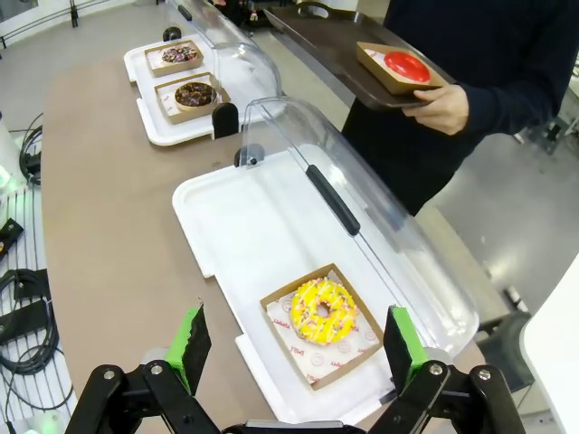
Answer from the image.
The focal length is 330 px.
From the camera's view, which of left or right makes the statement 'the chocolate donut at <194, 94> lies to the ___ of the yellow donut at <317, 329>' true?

Left

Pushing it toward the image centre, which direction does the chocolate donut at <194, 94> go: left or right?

Right

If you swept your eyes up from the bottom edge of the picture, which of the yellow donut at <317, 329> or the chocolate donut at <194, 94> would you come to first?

The yellow donut

